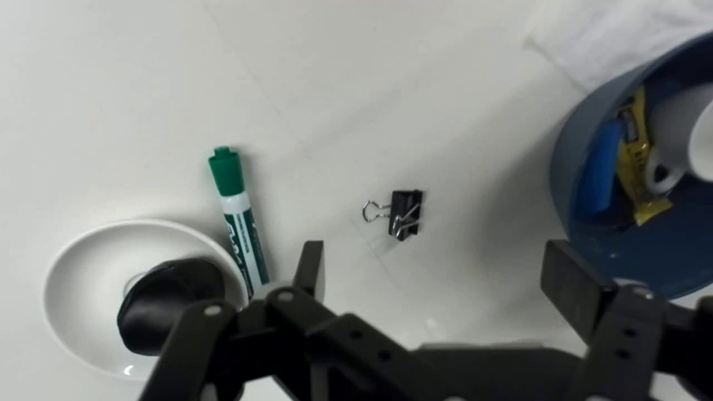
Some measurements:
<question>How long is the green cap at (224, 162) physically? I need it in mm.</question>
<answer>30 millimetres.</answer>
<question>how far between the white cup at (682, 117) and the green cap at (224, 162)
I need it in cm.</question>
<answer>29.0 centimetres.</answer>
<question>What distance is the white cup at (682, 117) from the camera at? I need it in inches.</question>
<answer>10.4 inches.</answer>
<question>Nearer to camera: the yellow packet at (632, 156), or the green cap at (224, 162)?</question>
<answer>The green cap.</answer>
